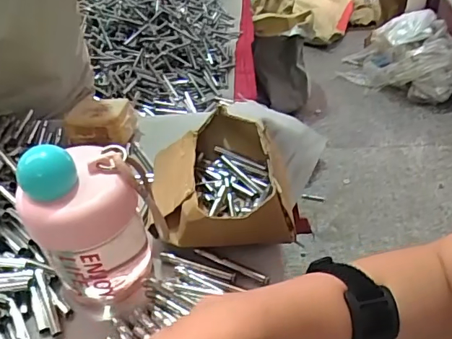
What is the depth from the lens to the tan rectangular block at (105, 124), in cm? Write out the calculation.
Edge pixels: (63, 121), (137, 121)
Actual size across the view ≈ 9.5 cm
Size in pixels = 137 - 63 = 74 px
Focal length ≈ 470 px
Depth = focal length × actual size / size in pixels = 470 × 9.5 / 74 = 60.3 cm
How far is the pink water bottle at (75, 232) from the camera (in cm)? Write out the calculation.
Edge pixels: (41, 144), (133, 308)
Actual size across the view ≈ 15.9 cm
Size in pixels = √((133 - 41)² + (308 - 144)²) = 188 px
Depth = focal length × actual size / size in pixels = 470 × 15.9 / 188 = 39.8 cm
